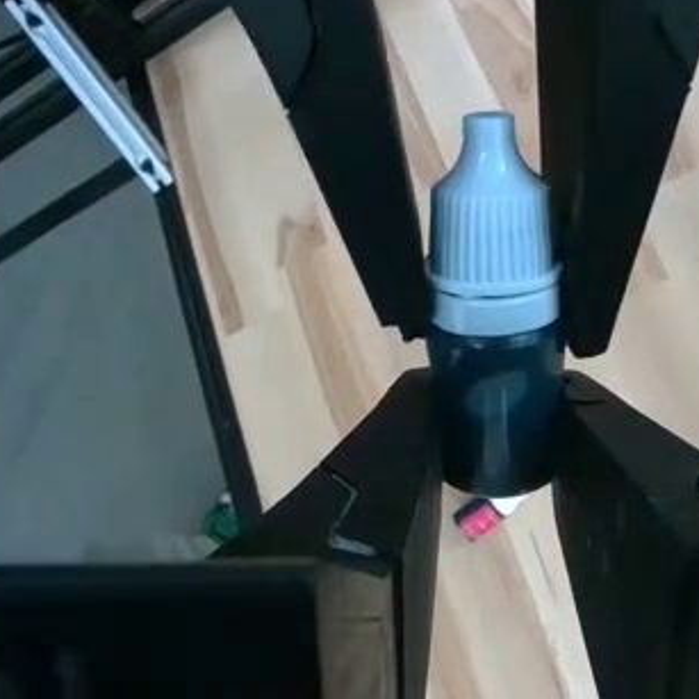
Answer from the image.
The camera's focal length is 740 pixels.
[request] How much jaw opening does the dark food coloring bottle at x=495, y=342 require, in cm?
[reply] 1.5 cm
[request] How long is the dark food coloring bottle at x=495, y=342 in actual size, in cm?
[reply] 4.7 cm
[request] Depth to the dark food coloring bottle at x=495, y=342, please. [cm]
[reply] 8.7 cm
